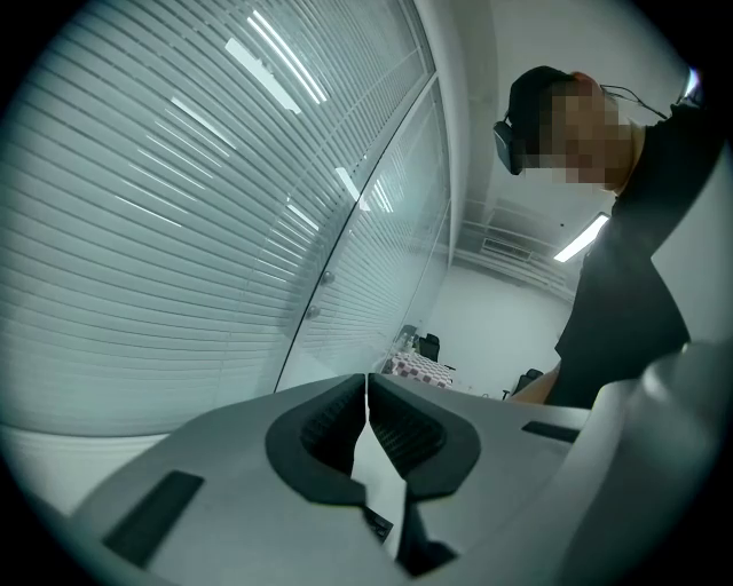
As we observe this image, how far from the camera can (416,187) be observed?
0.889 meters

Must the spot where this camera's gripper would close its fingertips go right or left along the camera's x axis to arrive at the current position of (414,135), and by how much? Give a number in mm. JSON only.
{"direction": "right", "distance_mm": 225}

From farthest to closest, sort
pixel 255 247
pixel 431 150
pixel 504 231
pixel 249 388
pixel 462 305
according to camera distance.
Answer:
pixel 462 305 → pixel 504 231 → pixel 431 150 → pixel 249 388 → pixel 255 247

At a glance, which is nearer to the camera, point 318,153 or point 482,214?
point 318,153

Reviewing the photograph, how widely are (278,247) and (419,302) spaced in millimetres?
1954

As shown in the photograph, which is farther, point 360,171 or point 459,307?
point 459,307

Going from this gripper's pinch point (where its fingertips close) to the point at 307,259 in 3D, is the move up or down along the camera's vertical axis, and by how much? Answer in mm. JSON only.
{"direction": "up", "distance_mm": 143}

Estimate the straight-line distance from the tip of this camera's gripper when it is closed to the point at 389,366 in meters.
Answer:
1.915

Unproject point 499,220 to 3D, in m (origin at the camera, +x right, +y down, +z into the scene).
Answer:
(2.672, -1.457, 2.833)

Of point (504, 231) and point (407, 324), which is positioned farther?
point (504, 231)

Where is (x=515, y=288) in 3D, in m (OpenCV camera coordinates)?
(3.689, -0.085, 3.515)

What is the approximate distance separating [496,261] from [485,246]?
1.423 feet

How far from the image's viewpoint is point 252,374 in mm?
397

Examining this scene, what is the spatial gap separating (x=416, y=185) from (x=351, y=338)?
3.041 ft

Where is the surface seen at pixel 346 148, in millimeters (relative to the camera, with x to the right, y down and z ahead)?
(-58, -409, 403)

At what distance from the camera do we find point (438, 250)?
2.038 m

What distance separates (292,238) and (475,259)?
401.5 centimetres

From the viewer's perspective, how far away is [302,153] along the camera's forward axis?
316mm

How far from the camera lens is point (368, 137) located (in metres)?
0.450

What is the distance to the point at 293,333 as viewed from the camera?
0.479 metres

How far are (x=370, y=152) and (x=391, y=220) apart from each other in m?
0.336

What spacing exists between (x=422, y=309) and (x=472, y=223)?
92.84 inches

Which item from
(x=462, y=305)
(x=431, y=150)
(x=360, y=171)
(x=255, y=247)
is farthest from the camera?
(x=462, y=305)

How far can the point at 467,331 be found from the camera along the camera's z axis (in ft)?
12.401

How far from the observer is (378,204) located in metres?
0.637

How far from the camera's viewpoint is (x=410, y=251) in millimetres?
1164

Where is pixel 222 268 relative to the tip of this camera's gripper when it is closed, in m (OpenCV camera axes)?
(-0.282, -0.099, 0.161)
